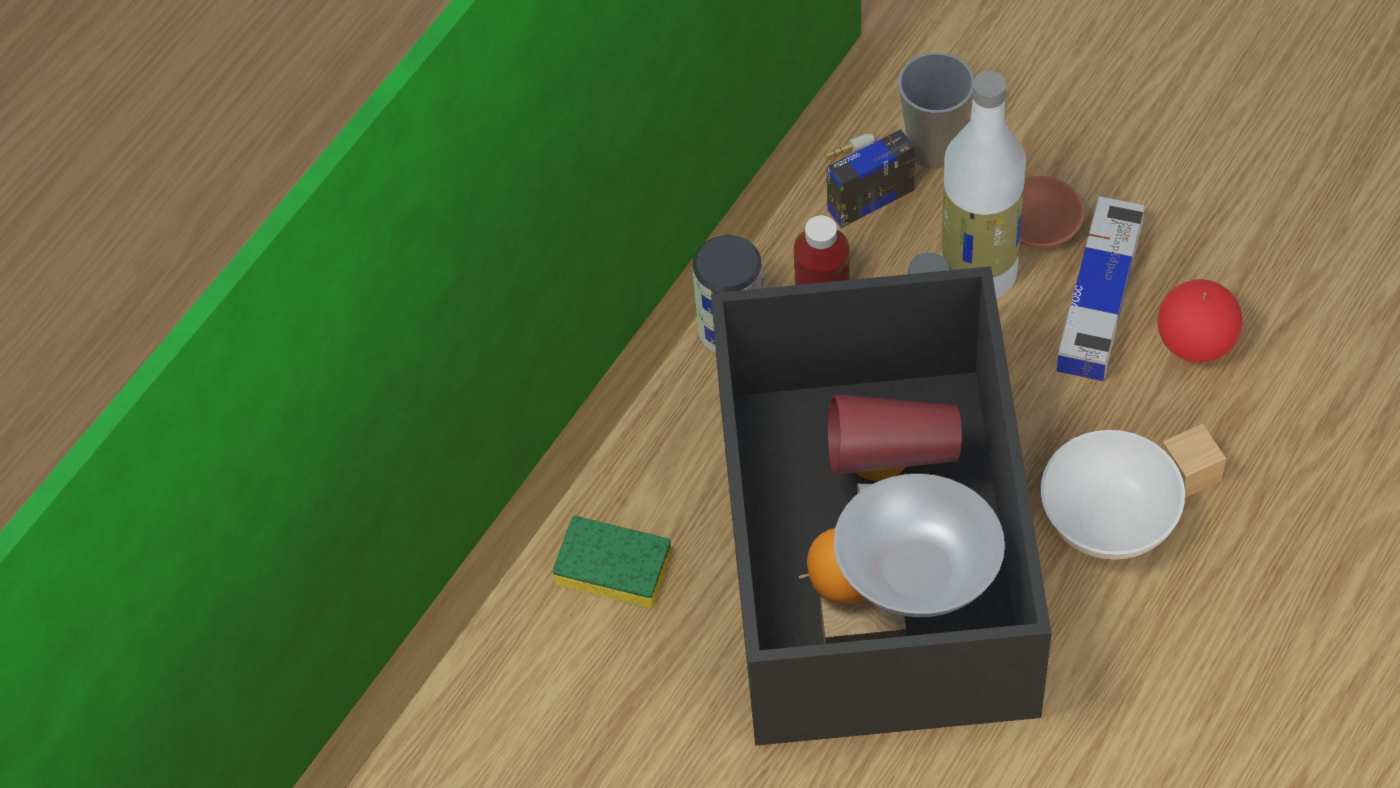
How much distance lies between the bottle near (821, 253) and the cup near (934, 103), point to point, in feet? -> 0.8ft.
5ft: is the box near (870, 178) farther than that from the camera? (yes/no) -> Yes.
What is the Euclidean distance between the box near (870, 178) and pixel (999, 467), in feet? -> 1.2ft.
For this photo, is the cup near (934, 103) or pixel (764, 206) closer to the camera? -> The cup near (934, 103).
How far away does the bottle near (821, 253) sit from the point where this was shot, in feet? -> 9.0ft.
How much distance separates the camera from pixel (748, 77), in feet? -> 11.6ft.
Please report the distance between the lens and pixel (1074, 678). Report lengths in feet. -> 8.5ft.
